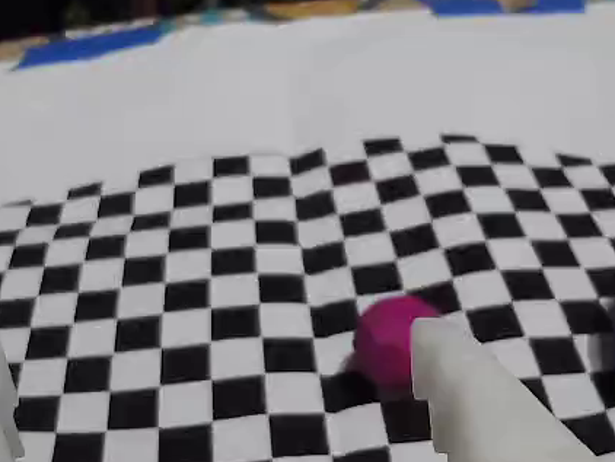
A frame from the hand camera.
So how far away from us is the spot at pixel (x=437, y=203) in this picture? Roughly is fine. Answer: Somewhere near 0.37 m.
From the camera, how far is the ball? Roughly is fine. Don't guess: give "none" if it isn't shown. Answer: That's 0.27 m.
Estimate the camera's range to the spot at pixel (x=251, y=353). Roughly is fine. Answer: 0.30 m.
